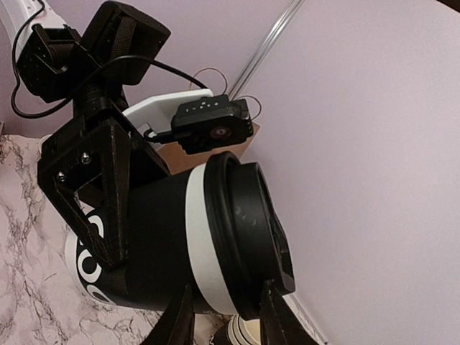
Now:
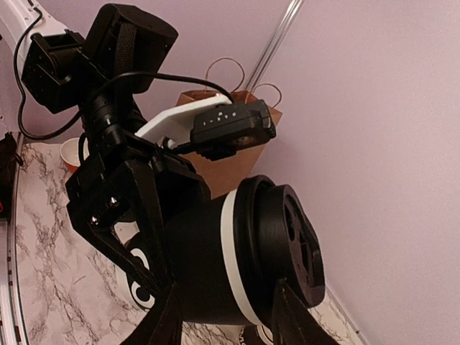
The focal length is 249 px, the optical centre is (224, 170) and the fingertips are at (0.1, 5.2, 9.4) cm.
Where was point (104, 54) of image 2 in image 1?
[102, 45]
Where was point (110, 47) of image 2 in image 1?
[109, 39]
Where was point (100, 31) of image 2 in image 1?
[99, 26]
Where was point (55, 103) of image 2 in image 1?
[49, 92]
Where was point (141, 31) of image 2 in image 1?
[139, 25]
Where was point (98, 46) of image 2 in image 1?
[97, 39]
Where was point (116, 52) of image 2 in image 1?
[114, 41]
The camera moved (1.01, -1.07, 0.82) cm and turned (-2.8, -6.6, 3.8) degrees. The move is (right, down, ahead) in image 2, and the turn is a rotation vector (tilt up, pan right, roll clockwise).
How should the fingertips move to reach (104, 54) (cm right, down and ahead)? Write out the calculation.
In image 1: (102, 45)
Lens distortion: too large to triangulate
Estimated depth ≈ 16.7 cm
Right of the camera ≈ -9.5 cm
Down from the camera ≈ -9.2 cm
From the fingertips = (right, down, depth) - fingertips = (-9.5, -9.2, 16.7) - (0.1, 5.2, 9.4) = (-9.6, -14.4, 7.3) cm
Would closing now pinch that exact spot? no
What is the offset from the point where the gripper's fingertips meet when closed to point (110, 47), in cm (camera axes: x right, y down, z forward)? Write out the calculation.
In image 1: (109, 39)
Lens distortion: too large to triangulate
Estimated depth ≈ 16.2 cm
Right of the camera ≈ -8.8 cm
Down from the camera ≈ -9.5 cm
From the fingertips = (right, down, depth) - fingertips = (-8.8, -9.5, 16.2) - (0.1, 5.2, 9.4) = (-8.9, -14.7, 6.8) cm
Would closing now pinch that exact spot? no
